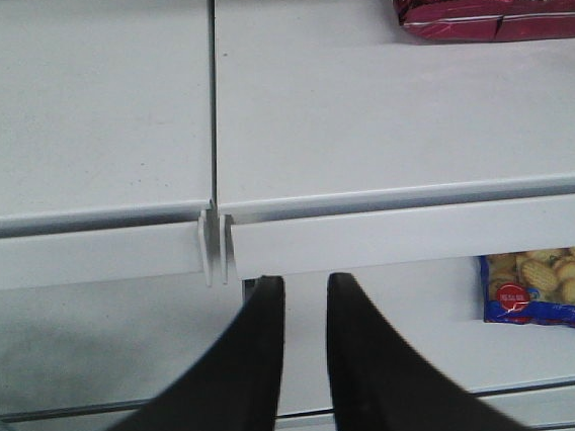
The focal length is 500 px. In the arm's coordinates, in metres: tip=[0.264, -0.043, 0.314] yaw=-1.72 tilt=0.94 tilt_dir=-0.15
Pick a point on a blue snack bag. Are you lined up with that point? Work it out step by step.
Blue snack bag: at (544, 286)
Where the gripper would land if it went straight down: (297, 371)
Offset right in the picture ≈ 0.239 m
Offset up in the picture ≈ 0.146 m
Picture right, in the arm's axes = (cos(yaw), sin(yaw)) = (cos(-1.72), sin(-1.72)) = (-0.149, -0.989)
Picture up, in the arm's axes = (-sin(yaw), cos(yaw)) = (0.989, -0.149)
Move = offset right × picture right + offset up × picture up = 0.239 × (-0.149, -0.989) + 0.146 × (0.989, -0.149) = (0.109, -0.258) m
Target = tip + move = (0.264, -0.043) + (0.109, -0.258) = (0.373, -0.301) m
Length of the move = √(0.109² + (-0.258)²) = 0.280 m
Lined up (within 0.02 m)? 0.280 ≥ 0.02, so no
